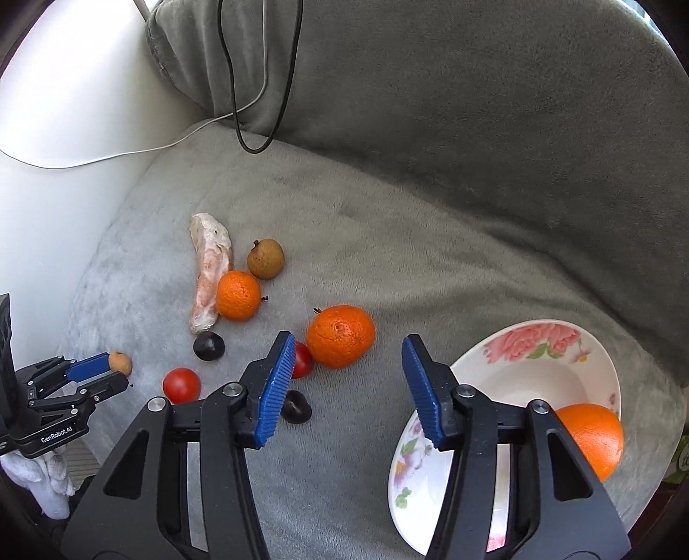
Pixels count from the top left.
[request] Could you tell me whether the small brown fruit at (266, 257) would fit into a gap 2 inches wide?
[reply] Yes.
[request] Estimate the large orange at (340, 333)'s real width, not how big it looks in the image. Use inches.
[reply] About 1.6 inches.
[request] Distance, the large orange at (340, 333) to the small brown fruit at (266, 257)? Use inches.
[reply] About 3.1 inches.
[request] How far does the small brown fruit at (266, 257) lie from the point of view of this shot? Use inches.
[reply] About 7.1 inches.
